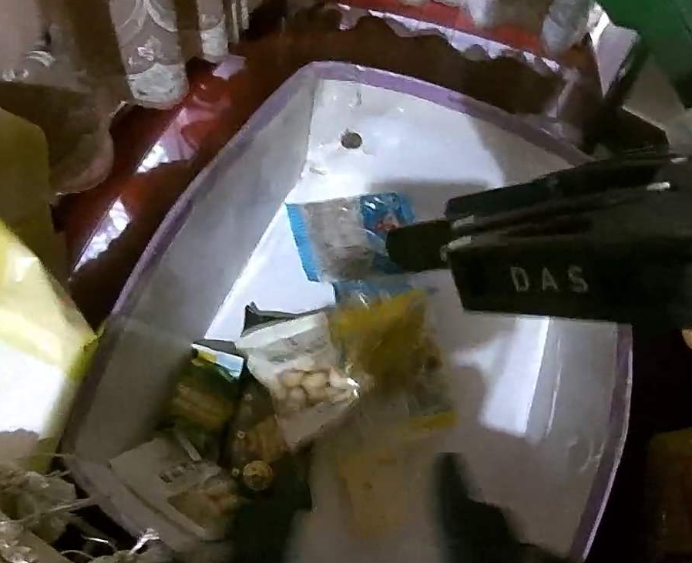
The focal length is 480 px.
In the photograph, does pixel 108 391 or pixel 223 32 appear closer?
pixel 108 391

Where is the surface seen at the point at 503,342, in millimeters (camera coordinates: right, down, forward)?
(123, 46, 355)

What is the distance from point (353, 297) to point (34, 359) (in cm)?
22.3

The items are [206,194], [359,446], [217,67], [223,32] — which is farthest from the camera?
[217,67]

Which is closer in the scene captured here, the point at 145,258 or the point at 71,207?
the point at 145,258

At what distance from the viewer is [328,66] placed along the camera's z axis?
12.93 inches

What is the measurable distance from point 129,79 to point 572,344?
1003 mm

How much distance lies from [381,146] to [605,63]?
132.7 cm

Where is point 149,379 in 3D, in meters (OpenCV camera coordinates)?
(-0.118, 0.056, 0.262)

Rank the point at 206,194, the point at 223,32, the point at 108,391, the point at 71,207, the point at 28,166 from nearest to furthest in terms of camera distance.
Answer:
the point at 108,391 < the point at 206,194 < the point at 28,166 < the point at 71,207 < the point at 223,32

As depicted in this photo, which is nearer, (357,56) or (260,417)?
(260,417)

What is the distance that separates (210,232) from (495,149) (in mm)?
219

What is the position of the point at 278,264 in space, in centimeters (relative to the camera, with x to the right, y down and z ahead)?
(-5.3, -1.4, 37.2)

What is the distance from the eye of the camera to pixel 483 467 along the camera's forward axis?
303mm

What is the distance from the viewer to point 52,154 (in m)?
0.742

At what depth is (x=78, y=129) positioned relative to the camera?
2.481 feet

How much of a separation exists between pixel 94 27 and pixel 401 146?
74.8cm

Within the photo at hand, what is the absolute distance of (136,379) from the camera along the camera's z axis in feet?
0.795

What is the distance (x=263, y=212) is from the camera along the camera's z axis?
37.0cm

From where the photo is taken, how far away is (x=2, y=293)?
18.7 cm

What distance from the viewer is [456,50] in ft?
4.982

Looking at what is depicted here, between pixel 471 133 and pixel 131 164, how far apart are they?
3.289 feet

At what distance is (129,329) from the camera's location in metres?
0.227
